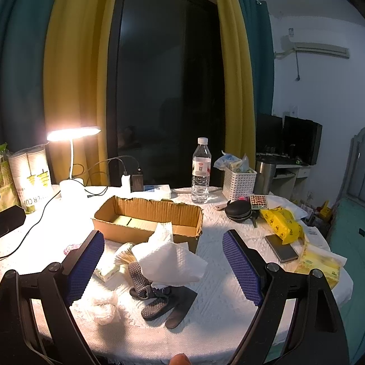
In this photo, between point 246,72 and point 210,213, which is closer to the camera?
point 210,213

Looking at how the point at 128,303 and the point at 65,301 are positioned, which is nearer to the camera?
the point at 65,301

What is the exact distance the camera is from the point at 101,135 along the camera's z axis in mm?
684

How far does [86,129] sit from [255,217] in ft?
1.853

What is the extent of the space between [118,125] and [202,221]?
756 millimetres

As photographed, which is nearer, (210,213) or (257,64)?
(210,213)

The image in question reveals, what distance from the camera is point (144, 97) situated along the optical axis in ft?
2.951

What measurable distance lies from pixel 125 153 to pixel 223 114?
2.291 ft

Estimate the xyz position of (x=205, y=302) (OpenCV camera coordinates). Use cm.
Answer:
(4.8, 21.8, 26.1)

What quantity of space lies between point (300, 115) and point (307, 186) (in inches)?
33.04

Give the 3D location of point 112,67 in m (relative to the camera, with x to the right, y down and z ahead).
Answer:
(-0.363, -0.632, 0.738)

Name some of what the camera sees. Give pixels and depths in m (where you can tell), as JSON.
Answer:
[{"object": "water bottle", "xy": [201, 171]}, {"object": "grey socks", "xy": [155, 295], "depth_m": 0.254}, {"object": "pink brush", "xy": [72, 247]}, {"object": "white tissue", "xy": [170, 260], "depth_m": 0.256}]

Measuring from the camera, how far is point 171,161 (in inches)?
44.14

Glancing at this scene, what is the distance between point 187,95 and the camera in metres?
1.023

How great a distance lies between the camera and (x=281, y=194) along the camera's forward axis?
1.558 m

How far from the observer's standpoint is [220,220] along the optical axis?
0.513m

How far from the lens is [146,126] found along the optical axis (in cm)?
96.7

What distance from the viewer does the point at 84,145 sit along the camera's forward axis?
2.206 ft
